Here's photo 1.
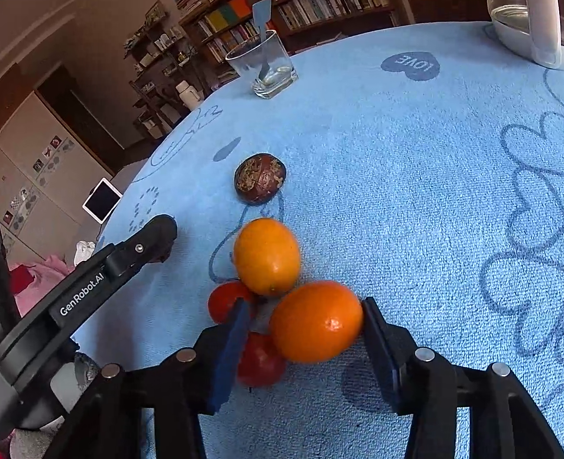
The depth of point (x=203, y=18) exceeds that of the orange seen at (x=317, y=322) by 1512 millimetres.
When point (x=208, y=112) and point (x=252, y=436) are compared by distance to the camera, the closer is point (x=252, y=436).
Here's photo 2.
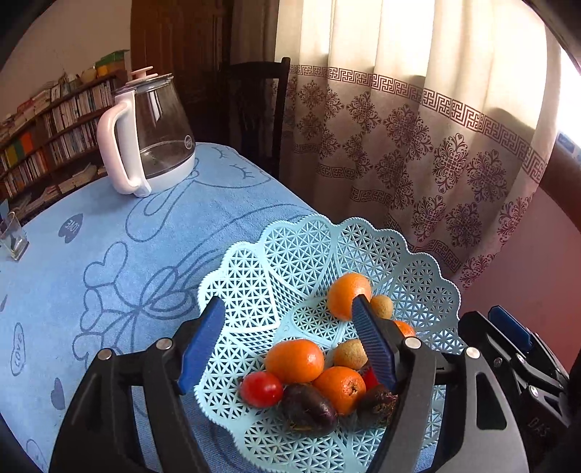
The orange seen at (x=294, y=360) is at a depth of 129 millimetres.
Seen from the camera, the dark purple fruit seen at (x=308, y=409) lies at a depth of 98 millimetres.
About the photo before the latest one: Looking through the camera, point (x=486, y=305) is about 87 millimetres away.
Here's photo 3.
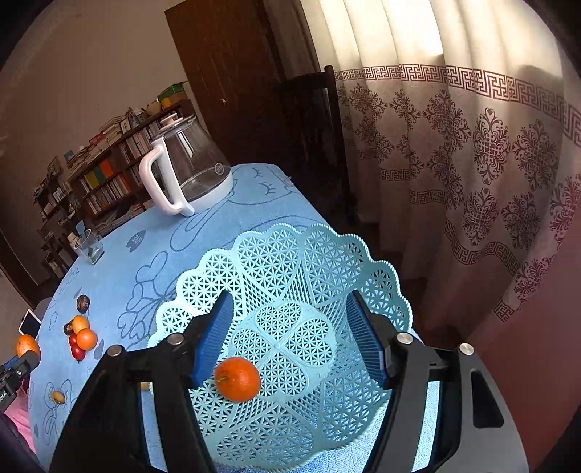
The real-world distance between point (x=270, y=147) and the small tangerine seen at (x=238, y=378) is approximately 1983 millimetres.
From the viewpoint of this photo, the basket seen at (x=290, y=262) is 228 millimetres away.
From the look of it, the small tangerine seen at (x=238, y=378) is 137 millimetres from the camera.
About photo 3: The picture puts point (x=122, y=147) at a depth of 1490 millimetres.
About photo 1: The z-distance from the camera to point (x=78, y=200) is 2523 millimetres.
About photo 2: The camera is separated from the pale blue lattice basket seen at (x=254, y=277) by 185 millimetres.
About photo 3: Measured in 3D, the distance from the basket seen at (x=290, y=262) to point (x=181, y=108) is 1806 millimetres.
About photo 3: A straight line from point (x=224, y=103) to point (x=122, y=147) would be 1022 millimetres long.
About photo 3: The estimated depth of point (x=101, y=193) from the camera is 1697 millimetres.
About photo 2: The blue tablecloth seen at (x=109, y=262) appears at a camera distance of 206 millimetres.
